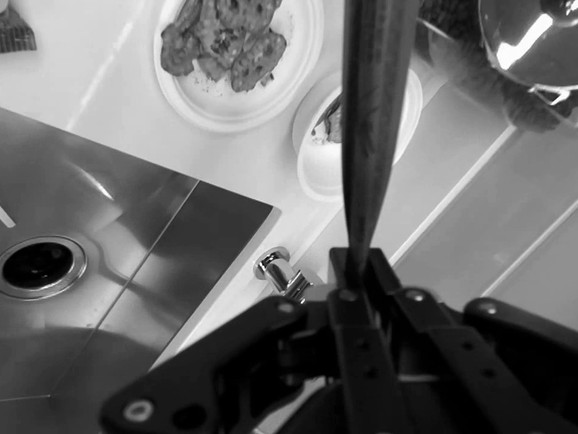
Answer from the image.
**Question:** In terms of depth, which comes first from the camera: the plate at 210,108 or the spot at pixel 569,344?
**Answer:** The spot at pixel 569,344.

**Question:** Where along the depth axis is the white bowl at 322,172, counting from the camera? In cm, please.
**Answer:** 45.1 centimeters.

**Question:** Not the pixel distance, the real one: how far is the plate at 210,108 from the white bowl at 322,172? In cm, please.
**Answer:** 14.2 centimeters.

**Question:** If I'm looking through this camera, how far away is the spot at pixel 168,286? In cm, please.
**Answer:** 74.0 centimeters.

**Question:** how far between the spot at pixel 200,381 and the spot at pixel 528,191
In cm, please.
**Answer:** 44.1 centimeters.

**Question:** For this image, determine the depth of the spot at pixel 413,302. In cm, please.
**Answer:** 11.9 centimeters.

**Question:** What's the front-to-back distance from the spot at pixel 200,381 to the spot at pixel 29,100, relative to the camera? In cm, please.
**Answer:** 19.0 centimeters.

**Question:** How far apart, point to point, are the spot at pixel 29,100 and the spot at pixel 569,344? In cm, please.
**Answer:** 30.8 centimeters.

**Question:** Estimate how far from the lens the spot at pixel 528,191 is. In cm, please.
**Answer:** 44.3 centimeters.

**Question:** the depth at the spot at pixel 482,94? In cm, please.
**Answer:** 43.2 centimeters.

